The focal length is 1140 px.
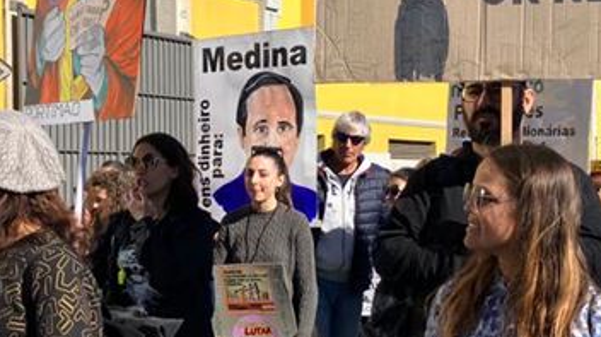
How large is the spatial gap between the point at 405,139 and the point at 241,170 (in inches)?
937

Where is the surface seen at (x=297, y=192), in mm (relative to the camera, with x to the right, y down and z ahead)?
(-18, 142, 6721)

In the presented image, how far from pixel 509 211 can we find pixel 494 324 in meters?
0.27

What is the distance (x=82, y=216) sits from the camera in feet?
20.2

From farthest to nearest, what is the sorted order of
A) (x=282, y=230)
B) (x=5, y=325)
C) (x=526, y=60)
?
1. (x=282, y=230)
2. (x=526, y=60)
3. (x=5, y=325)

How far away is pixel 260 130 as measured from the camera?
23.6ft

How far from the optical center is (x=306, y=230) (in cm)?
534

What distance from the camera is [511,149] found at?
105 inches

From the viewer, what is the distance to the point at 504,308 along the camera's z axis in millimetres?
2617

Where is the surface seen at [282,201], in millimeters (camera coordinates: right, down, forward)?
(-89, 158, 5529)

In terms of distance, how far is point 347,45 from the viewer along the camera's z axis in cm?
411

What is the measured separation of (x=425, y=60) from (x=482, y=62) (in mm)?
189

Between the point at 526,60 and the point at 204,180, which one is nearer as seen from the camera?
the point at 526,60

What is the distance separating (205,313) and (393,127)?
25617 millimetres

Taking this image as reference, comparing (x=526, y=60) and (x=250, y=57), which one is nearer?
(x=526, y=60)

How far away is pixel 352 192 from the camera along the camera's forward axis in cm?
649

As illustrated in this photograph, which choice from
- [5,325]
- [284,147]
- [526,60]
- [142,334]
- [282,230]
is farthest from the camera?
[284,147]

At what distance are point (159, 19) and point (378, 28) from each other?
58.5 feet

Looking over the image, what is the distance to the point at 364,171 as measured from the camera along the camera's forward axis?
21.3ft

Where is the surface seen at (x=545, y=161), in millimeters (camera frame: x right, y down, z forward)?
(546, -14, 2610)

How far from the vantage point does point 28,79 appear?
22.2ft

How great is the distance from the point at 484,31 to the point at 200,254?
1.53 meters

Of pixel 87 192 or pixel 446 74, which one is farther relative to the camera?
pixel 87 192
